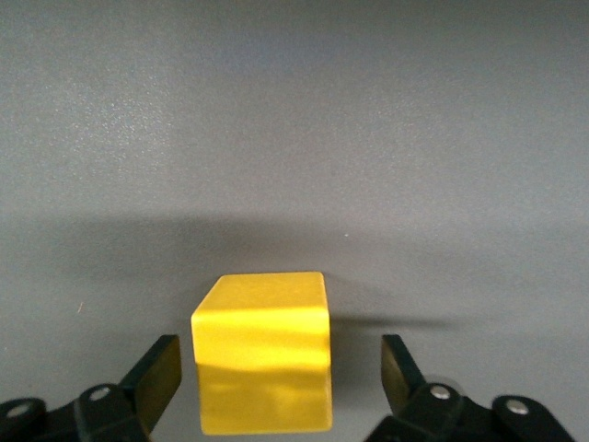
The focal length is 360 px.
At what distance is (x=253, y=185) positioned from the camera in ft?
0.553

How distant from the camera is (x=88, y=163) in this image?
16.8 cm

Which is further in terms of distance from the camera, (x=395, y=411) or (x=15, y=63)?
(x=15, y=63)

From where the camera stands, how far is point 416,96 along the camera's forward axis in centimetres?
16.3

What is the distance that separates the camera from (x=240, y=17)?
0.522 feet

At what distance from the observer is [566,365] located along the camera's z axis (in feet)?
0.586

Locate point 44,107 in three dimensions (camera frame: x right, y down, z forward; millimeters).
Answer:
(-118, -54, 165)

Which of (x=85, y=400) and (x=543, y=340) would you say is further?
(x=543, y=340)

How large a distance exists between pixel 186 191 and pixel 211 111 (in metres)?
0.039

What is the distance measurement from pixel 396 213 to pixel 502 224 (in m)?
0.052

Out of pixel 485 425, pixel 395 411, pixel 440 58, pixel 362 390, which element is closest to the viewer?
pixel 485 425

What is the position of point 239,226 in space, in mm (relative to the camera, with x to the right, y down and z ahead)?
(-27, 2, 171)

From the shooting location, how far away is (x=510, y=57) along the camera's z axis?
0.160 metres

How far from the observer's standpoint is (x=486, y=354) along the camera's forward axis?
0.585ft

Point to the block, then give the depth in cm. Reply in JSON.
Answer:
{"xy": [262, 358], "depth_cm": 12.4}

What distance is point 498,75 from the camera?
6.36 inches

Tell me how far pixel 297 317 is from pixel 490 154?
0.119 metres

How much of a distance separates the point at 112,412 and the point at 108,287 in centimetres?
9.2
